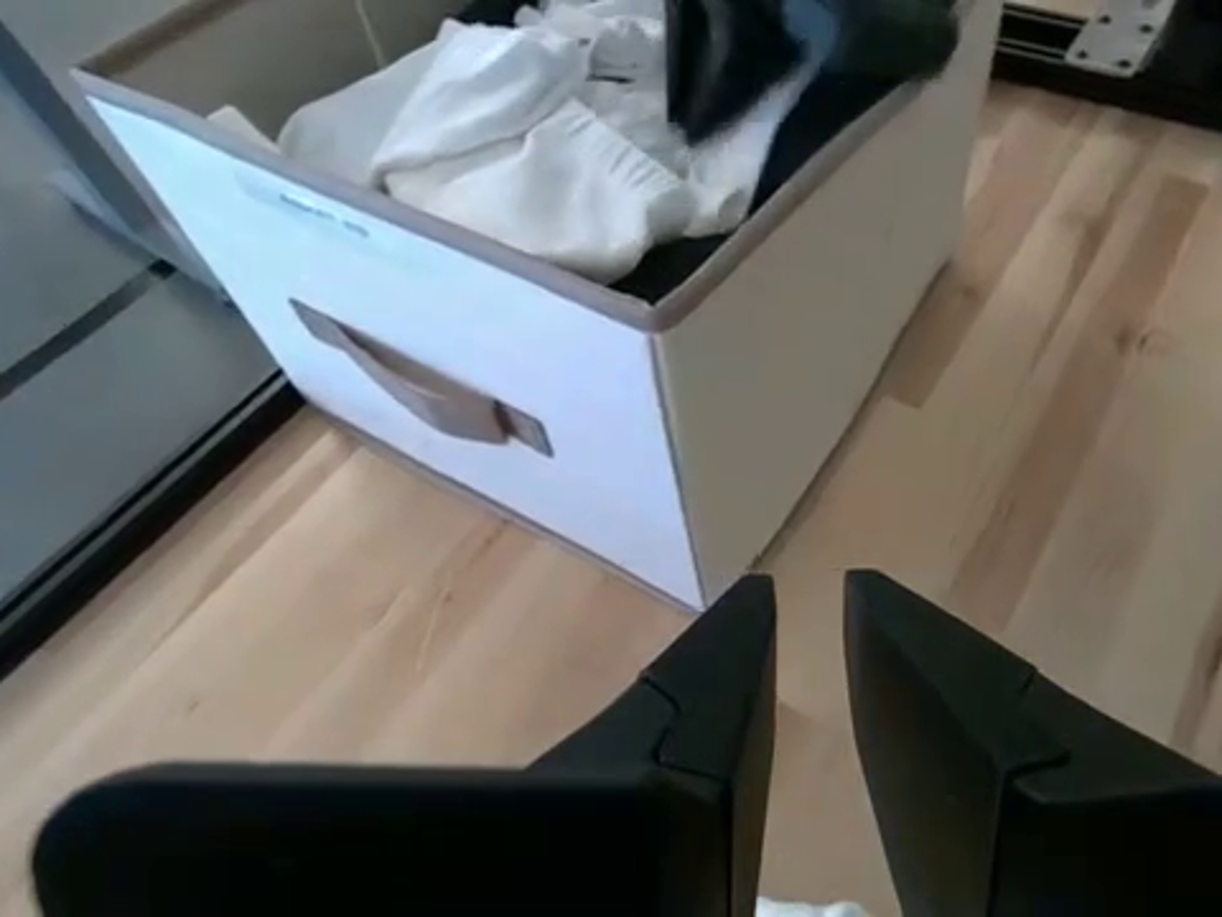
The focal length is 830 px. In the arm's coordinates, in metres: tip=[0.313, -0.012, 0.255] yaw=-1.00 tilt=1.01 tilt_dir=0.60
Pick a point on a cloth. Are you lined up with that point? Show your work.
Cloth: pixel (505, 128)
Going straight down, the gripper lands: below the image
Error right in the image: about -0.108 m
Error up in the image: about 0.272 m
Image right, in the arm's axes = (cos(yaw), sin(yaw)) = (cos(-1.00), sin(-1.00)) = (0.540, -0.841)
Image up, in the arm's axes = (-sin(yaw), cos(yaw)) = (0.841, 0.540)
Move = error right * image right + error up * image up = -0.108 * (0.540, -0.841) + 0.272 * (0.841, 0.540) = (0.170, 0.238) m
Target = tip + move = (0.313, -0.012) + (0.170, 0.238) = (0.483, 0.226) m
Distance to move = sqrt(0.170^2 + 0.238^2) = 0.292 m
Lined up (within 0.02 m)? 0.292 >= 0.02, so no
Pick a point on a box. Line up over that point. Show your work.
Box: pixel (642, 419)
Going straight down, the gripper lands: below the image
Error right in the image: about -0.042 m
Error up in the image: about 0.122 m
Image right, in the arm's axes = (cos(yaw), sin(yaw)) = (cos(-1.00), sin(-1.00)) = (0.540, -0.841)
Image up, in the arm's axes = (-sin(yaw), cos(yaw)) = (0.841, 0.540)
Move = error right * image right + error up * image up = -0.042 * (0.540, -0.841) + 0.122 * (0.841, 0.540) = (0.080, 0.101) m
Target = tip + move = (0.313, -0.012) + (0.080, 0.101) = (0.393, 0.089) m
Distance to move = sqrt(0.080^2 + 0.101^2) = 0.129 m
Lined up before moving (within 0.02 m)? 0.129 >= 0.02, so no
